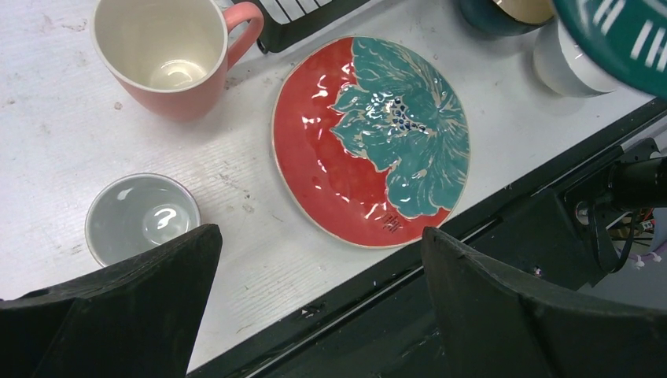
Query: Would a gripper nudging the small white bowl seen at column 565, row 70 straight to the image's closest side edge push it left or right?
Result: right
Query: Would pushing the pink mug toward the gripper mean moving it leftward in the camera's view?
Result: no
